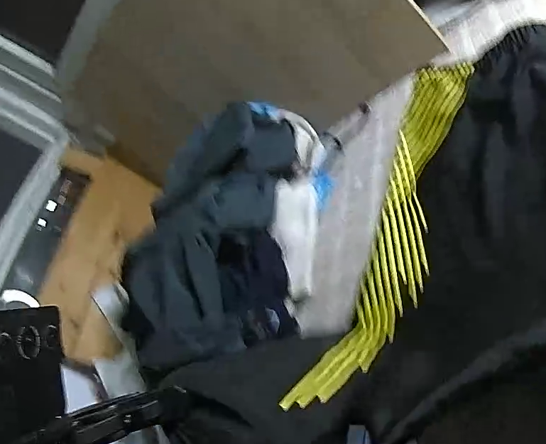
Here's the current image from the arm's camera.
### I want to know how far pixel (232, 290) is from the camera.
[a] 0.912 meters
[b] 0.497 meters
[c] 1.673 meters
[b] 0.497 meters

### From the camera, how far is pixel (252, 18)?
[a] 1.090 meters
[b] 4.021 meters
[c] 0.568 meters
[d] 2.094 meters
[c] 0.568 meters

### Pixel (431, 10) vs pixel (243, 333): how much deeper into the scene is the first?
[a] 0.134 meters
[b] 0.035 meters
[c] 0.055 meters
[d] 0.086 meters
[a] 0.134 meters

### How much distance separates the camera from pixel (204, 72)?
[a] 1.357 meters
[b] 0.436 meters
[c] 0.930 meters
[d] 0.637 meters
[d] 0.637 meters

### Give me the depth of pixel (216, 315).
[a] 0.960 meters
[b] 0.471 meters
[b] 0.471 meters

